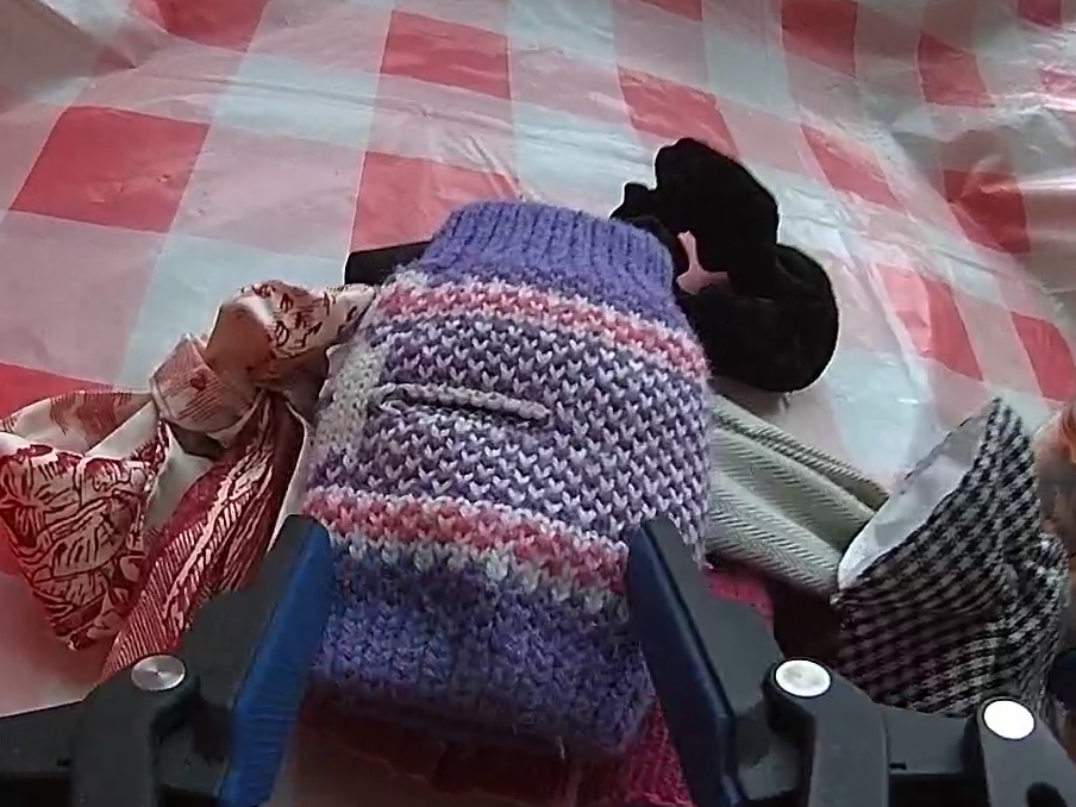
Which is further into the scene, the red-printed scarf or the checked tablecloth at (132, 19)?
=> Probably the checked tablecloth.
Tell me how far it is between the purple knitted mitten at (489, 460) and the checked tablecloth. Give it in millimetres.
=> I get 238 mm.
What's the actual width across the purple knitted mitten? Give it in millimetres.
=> roughly 75 mm
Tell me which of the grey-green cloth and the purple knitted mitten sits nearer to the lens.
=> That's the purple knitted mitten.
